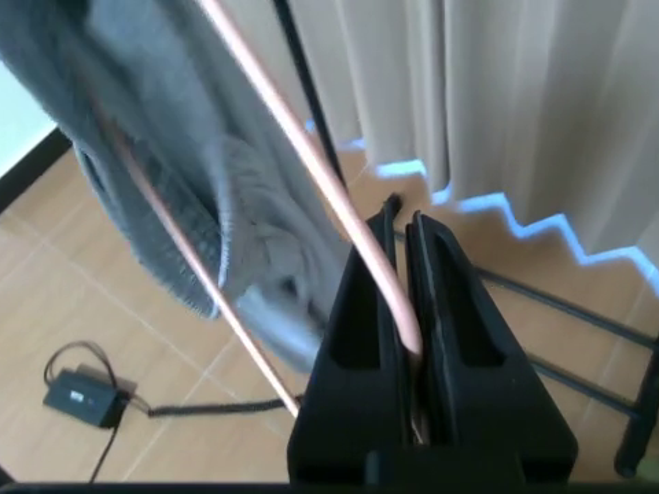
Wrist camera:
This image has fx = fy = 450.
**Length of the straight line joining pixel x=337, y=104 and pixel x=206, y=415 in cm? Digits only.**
83.8

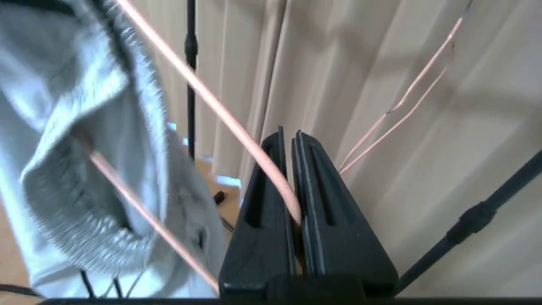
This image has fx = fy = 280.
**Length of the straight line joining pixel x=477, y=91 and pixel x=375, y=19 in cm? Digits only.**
26.3

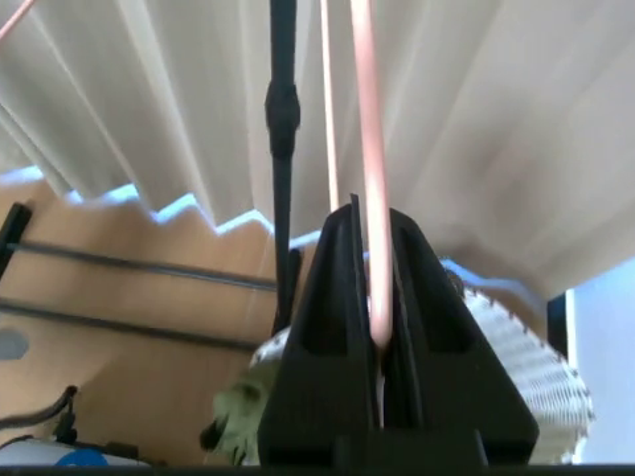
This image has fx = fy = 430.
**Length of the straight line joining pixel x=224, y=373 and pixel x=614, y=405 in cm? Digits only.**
87.0

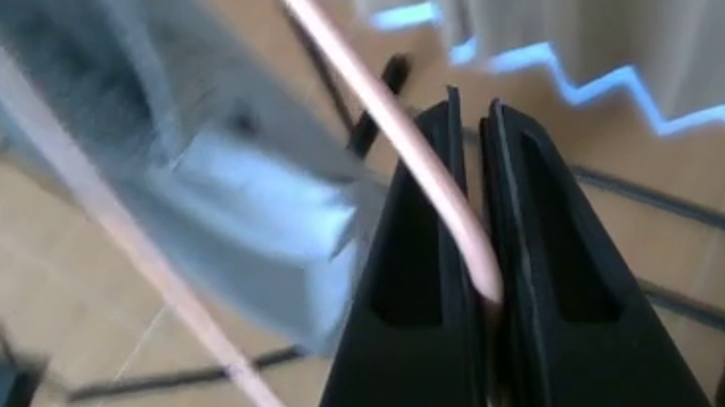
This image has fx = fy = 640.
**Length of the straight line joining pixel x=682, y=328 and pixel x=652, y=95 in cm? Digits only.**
40.4

